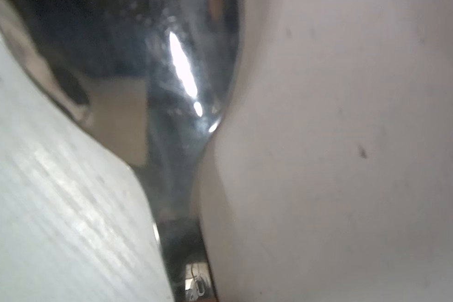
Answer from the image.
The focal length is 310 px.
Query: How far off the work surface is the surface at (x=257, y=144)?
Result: About 0.0 cm
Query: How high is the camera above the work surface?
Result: About 6.3 cm
